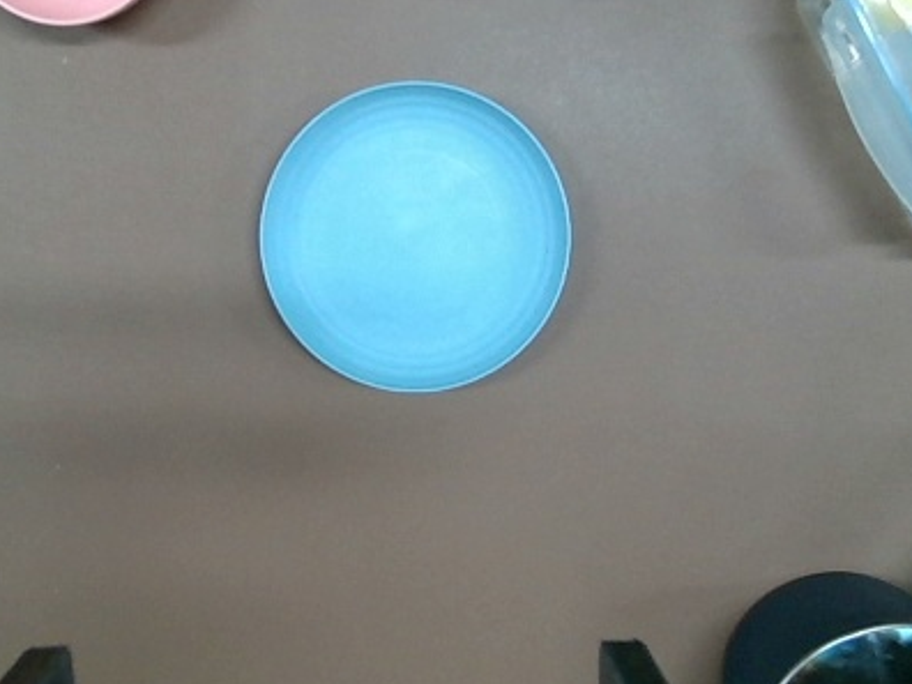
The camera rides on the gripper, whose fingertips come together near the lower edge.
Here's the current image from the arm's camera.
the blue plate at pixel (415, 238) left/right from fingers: right by 2.5 cm
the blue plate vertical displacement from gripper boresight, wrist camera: up by 7.1 cm
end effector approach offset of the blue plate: 43.2 cm
